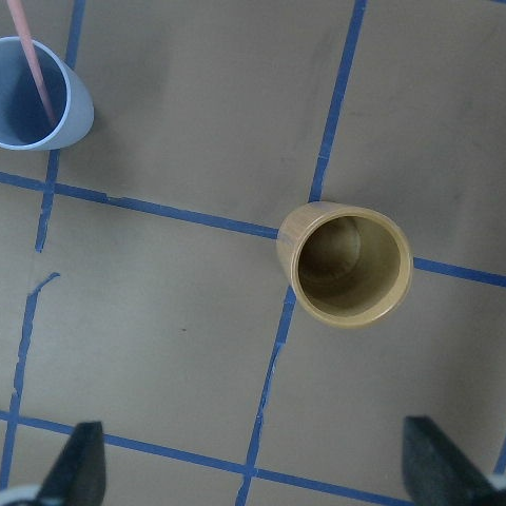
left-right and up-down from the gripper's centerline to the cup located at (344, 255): 0.104 meters right and 0.024 meters up
